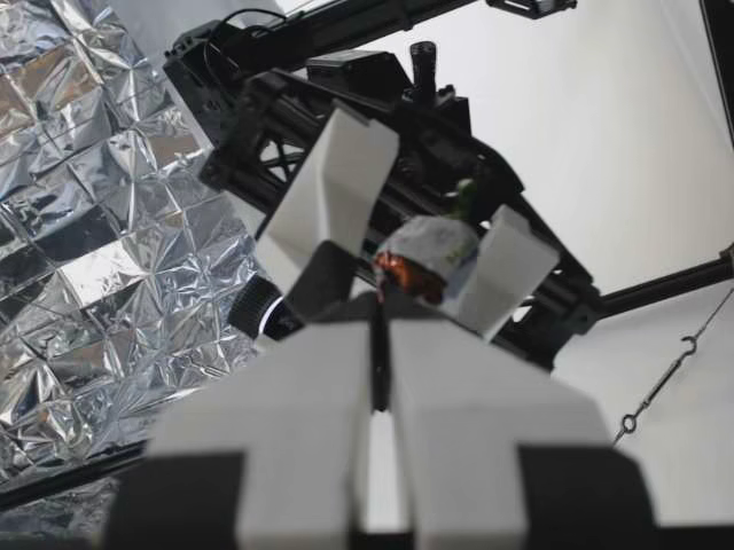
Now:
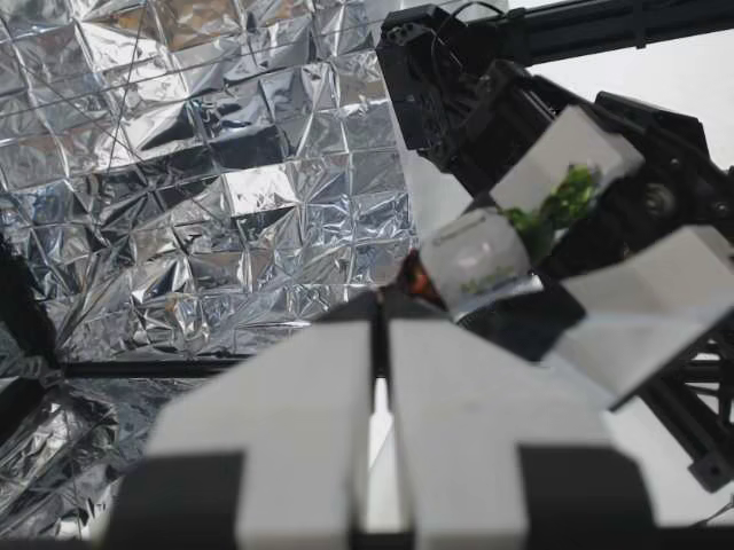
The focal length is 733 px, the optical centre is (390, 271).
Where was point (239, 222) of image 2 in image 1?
[90, 312]
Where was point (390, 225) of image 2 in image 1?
[243, 269]
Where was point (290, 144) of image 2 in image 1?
[120, 219]
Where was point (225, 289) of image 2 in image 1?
[96, 383]
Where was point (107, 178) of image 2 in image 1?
out of view
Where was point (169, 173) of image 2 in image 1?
[1, 284]
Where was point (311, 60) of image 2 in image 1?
[115, 131]
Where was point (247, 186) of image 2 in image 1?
[87, 273]
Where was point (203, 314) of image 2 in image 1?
[80, 416]
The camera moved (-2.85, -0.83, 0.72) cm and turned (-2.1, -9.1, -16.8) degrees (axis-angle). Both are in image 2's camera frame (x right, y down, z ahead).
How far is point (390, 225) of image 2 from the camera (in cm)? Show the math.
In image 1: (243, 269)
Lens distortion: small
Corrected for the turn = (243, 269) rotated by (2.1, 9.1, 16.8) degrees = (370, 218)
Parallax in x = 370 - 390 = -20 px
Pixels from centre = 370 - 390 = -20 px
Depth = (focal length * move right - pixels from centre * move ahead) / parallax = (733 * (-2.85) - (-20) * 0.72) / (-20) = (-2089.05 - (-14.4)) / (-20) = -2074.65 / (-20) = 103.7 cm
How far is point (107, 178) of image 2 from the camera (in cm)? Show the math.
In image 1: out of view, so can't triangulate
Estimated depth ~ 114.8 cm
